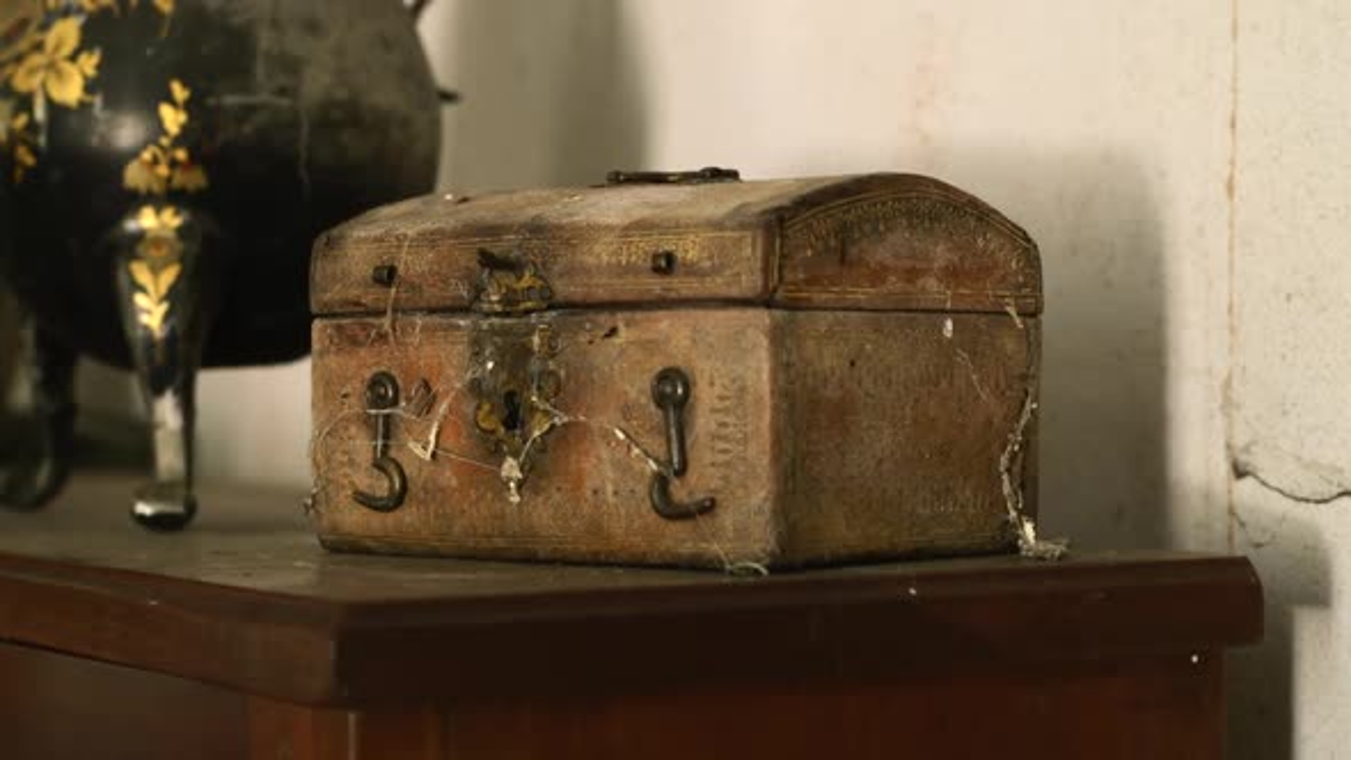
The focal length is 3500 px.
the antique jewelry box seen at (676,376) depth (feet):
5
the metal clasp seen at (678,463) camera depth (feet):
5
range to the frayed twine seen at (1017,495) (feet):
5
